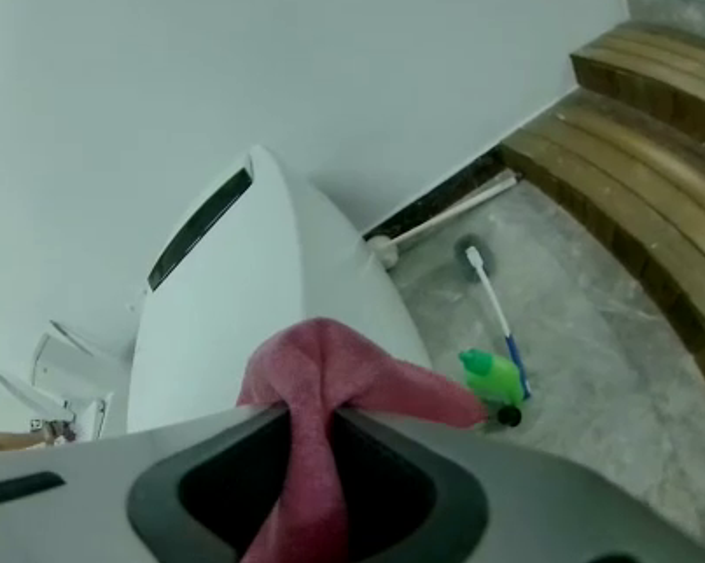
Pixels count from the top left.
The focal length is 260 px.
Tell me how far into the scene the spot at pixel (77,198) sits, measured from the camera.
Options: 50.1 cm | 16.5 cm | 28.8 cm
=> 50.1 cm
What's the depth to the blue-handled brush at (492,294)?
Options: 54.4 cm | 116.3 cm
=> 54.4 cm
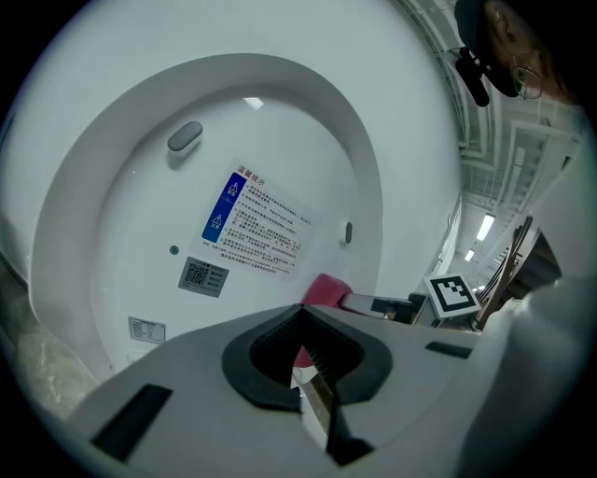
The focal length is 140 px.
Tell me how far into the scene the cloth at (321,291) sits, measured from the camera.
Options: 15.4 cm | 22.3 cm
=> 22.3 cm
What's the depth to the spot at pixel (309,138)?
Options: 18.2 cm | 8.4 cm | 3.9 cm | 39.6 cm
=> 18.2 cm
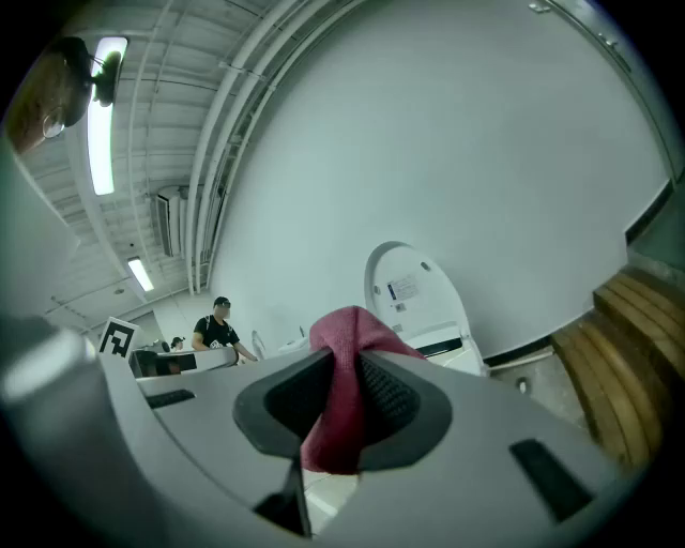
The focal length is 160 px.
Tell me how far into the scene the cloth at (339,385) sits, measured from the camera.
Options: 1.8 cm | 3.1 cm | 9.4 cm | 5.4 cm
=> 9.4 cm
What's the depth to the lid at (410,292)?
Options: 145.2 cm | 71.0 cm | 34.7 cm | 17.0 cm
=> 71.0 cm
